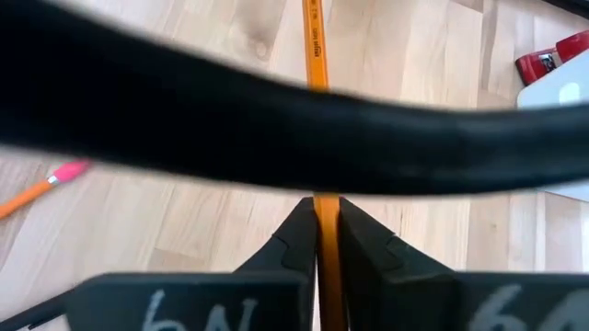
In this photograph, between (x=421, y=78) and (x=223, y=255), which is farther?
(x=421, y=78)

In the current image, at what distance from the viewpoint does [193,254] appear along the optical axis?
240 mm

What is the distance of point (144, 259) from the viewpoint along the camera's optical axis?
0.760ft

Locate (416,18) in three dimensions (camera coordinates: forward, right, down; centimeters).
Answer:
(35.6, 14.7, -17.5)

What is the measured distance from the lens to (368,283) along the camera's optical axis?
0.233ft

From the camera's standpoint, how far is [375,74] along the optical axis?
323mm

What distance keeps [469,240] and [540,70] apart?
0.221 metres

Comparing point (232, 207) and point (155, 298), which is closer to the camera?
point (155, 298)

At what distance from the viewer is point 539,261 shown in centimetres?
31.1

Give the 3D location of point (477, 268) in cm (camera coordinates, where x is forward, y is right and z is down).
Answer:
(29.3, 18.1, 10.3)

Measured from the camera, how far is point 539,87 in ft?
1.042

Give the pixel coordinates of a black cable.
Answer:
[294,138]

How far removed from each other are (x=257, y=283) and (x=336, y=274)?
0.057 metres

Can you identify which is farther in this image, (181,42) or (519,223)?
(519,223)

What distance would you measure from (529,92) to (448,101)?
8.8cm

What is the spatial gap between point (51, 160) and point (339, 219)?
9.84 inches

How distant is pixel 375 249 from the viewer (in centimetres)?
7.1

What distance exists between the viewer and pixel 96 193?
235mm
